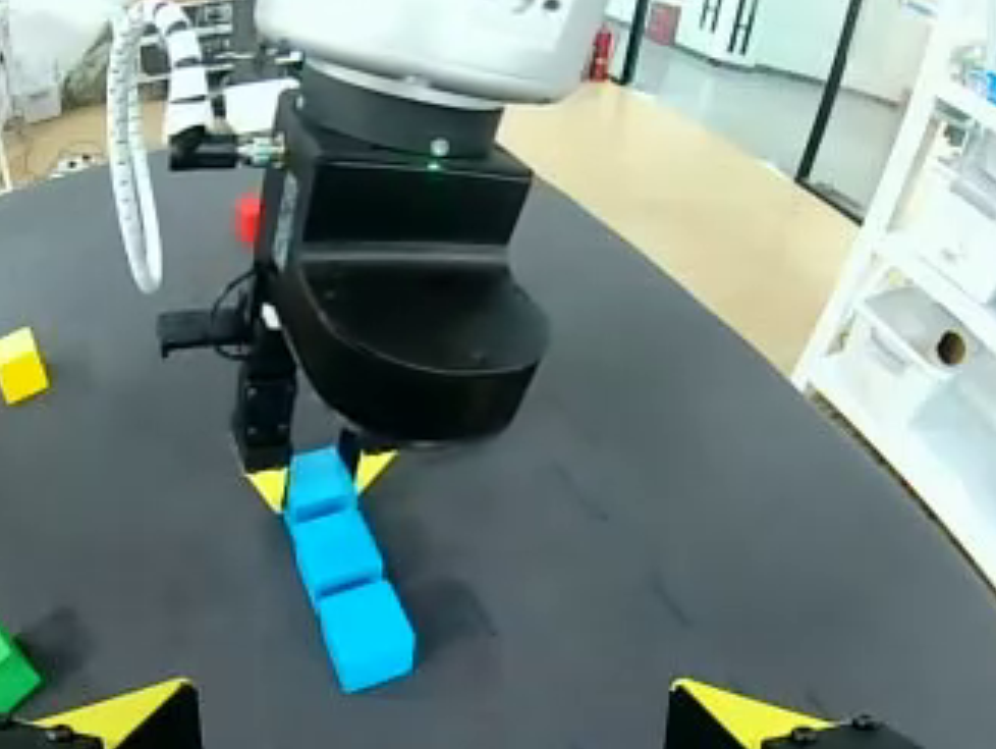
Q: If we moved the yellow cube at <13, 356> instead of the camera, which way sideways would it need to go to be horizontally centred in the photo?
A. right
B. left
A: A.
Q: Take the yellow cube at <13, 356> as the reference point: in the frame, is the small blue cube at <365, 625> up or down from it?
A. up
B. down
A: B.
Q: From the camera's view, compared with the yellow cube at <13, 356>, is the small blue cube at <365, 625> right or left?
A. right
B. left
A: A.
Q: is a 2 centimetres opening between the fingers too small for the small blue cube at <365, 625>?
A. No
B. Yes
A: B.
